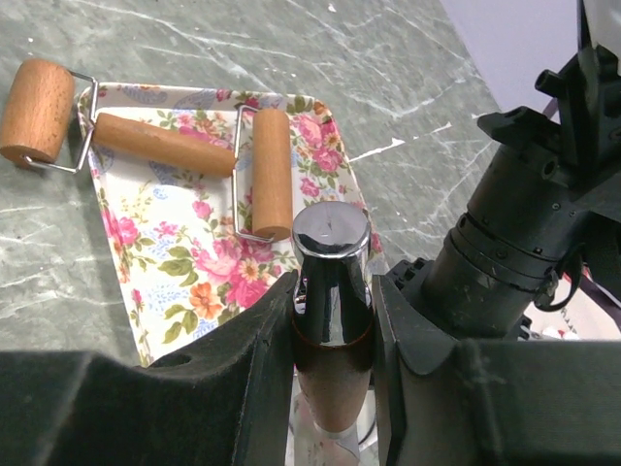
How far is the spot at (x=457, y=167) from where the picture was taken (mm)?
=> Roughly 521mm.
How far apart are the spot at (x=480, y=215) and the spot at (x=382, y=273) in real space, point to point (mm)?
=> Roughly 191mm.
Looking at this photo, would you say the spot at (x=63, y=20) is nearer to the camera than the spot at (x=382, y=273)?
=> Yep.
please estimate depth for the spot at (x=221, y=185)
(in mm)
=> Roughly 330mm.
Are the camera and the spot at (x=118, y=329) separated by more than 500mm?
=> Nope.
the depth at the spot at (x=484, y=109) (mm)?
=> Roughly 615mm.
